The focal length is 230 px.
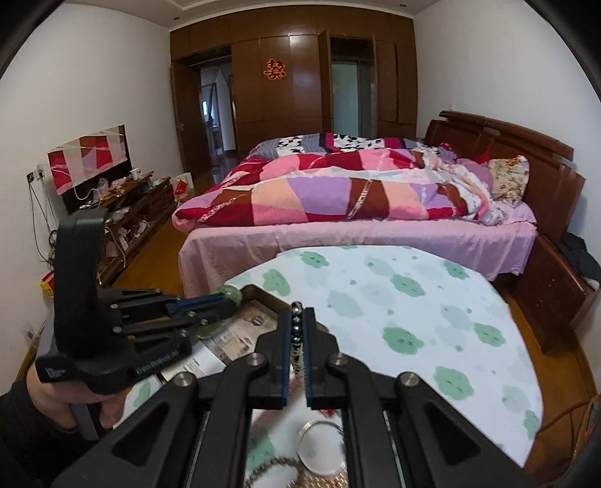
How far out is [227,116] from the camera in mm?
3775

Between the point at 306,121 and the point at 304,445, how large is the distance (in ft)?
10.987

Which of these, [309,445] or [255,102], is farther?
[255,102]

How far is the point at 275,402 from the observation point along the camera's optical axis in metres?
0.069

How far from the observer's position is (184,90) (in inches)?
100.00

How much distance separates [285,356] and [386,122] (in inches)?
136.76

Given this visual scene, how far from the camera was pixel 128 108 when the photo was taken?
62.81 inches

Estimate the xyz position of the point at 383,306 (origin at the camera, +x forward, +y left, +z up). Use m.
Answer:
(0.356, -0.149, -0.083)

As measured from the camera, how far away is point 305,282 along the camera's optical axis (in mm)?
414

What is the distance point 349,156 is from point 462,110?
190.9cm

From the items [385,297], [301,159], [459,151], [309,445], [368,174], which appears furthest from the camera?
[459,151]

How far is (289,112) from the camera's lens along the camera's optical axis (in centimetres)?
273.2

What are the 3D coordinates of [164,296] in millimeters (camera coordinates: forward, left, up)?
(186, 118, -37)

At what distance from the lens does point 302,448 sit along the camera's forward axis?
19.0cm

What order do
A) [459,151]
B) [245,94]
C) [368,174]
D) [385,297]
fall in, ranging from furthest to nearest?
1. [245,94]
2. [459,151]
3. [368,174]
4. [385,297]

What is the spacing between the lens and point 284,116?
2.765 metres

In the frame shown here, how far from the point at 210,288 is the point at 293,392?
82.5 cm

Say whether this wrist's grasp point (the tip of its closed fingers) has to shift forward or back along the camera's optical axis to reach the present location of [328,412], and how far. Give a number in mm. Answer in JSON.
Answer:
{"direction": "forward", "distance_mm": 97}

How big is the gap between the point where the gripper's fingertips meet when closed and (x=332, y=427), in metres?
0.187

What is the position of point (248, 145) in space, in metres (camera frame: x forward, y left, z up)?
(3.020, 0.651, 1.599)

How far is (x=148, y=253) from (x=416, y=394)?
6.611ft

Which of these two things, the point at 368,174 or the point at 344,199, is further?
the point at 368,174

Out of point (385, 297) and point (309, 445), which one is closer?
point (309, 445)

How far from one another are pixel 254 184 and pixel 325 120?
2323 millimetres

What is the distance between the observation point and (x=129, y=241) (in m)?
1.570

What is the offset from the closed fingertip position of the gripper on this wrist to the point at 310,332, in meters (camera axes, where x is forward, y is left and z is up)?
(-0.027, -0.007, 0.001)

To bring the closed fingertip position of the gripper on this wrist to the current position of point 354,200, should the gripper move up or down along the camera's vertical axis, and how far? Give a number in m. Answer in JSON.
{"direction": "up", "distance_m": 0.260}
